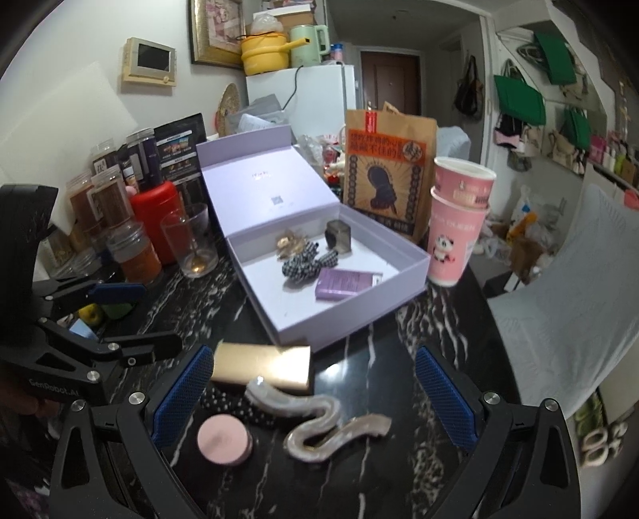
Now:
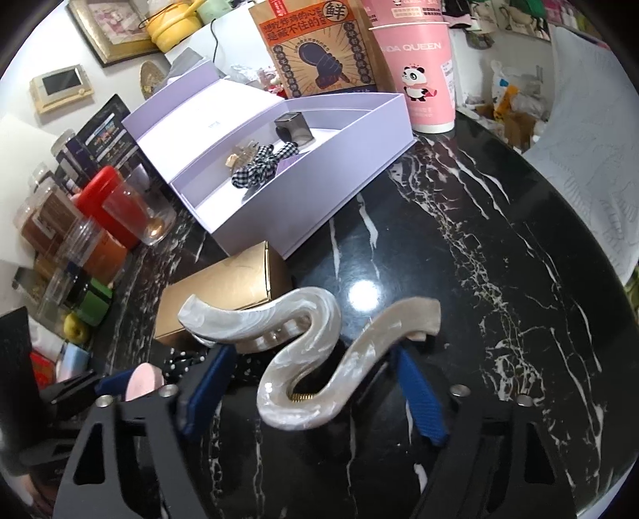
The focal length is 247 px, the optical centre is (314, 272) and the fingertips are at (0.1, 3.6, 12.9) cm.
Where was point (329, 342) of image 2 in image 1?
[330, 425]
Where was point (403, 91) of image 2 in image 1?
[431, 250]
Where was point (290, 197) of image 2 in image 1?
[330, 321]
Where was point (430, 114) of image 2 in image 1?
[443, 272]
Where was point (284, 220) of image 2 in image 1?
[319, 333]
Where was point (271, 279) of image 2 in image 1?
[308, 378]
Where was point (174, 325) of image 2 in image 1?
[226, 377]
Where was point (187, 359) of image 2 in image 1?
[226, 399]
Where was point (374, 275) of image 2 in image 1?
[365, 386]
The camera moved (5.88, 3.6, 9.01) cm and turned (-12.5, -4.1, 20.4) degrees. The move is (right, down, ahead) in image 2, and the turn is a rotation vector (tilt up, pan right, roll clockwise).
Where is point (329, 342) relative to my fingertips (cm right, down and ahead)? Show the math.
In image 1: (330, 425)
Lens distortion: too large to triangulate
Depth ≈ 9.9 cm
Right of the camera = (x - centre x) · depth / focal length = (329 - 314) · 9.9 / 247 = 0.6 cm
Down from the camera = (y - centre y) · depth / focal length = (342 - 272) · 9.9 / 247 = 2.8 cm
Offset = (right, down, depth) - fingertips = (0.6, 2.8, 9.9) - (0.1, 3.6, 12.9) = (0.5, -0.8, -3.0) cm
Between the fingers? maybe
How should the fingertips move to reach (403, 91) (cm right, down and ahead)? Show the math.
In image 1: (431, 250)
Lens distortion: too large to triangulate
Depth ≈ 19.8 cm
Right of the camera ≈ 9.5 cm
Down from the camera ≈ -19.4 cm
Offset = (right, down, depth) - fingertips = (9.5, -19.4, 19.8) - (0.1, 3.6, 12.9) = (9.4, -23.0, 6.9) cm
Between the fingers? no
